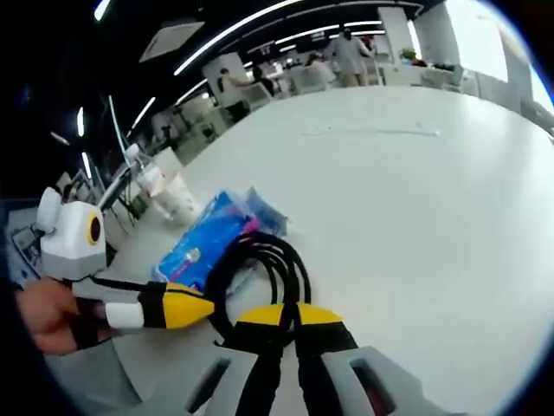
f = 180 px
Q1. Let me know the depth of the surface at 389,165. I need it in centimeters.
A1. 22.1cm

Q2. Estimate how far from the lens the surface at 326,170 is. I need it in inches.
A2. 10.3in

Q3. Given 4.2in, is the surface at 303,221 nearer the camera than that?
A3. No

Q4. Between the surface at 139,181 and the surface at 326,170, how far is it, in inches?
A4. 13.3in

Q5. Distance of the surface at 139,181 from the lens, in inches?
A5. 10.3in

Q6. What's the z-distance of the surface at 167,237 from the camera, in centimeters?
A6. 29.6cm

